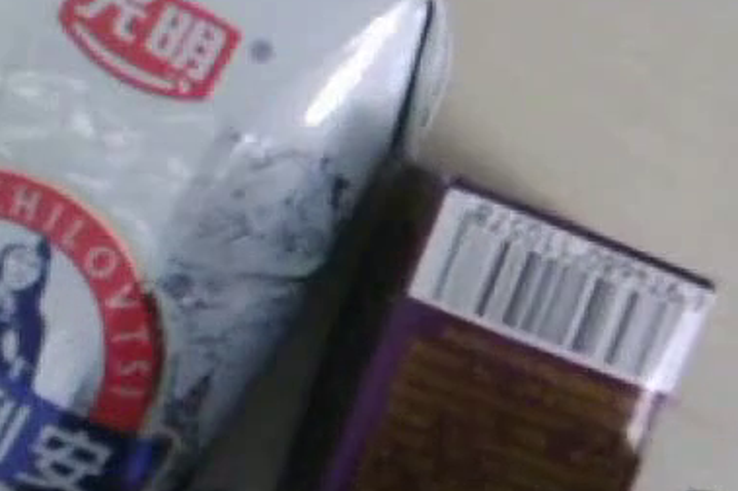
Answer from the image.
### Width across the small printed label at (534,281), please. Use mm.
11 millimeters

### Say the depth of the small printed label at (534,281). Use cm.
9.0 centimeters

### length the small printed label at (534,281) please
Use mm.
27 millimeters

